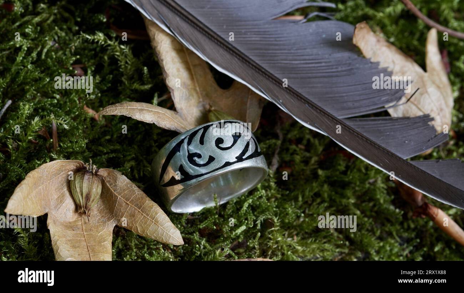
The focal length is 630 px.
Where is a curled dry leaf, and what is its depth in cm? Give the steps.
Location: (102, 215)
Edges: (13, 195), (179, 232)
Size in pixels = √((179 − 13)² + (232 − 195)²) = 170 px
Actual size ≈ 3.1 cm
Depth = focal length × actual size ÷ size in pixels = 630 × 3.1 ÷ 170 = 11.5 cm
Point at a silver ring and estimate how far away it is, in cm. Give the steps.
Location: (208, 166)
Edges: (157, 186), (258, 146)
Size in pixels = √((258 − 157)² + (186 − 146)²) = 109 px
Actual size ≈ 2.1 cm
Depth = focal length × actual size ÷ size in pixels = 630 × 2.1 ÷ 109 = 12.1 cm
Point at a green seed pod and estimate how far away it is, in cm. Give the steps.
Location: (86, 188)
Edges: (83, 213), (91, 160)
Size in pixels = √((91 − 83)² + (213 − 160)²) = 54 px
Actual size ≈ 1.0 cm
Depth = focal length × actual size ÷ size in pixels = 630 × 1.0 ÷ 54 = 11.7 cm
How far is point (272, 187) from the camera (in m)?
0.139
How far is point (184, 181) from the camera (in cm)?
12.2
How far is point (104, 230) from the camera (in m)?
0.118
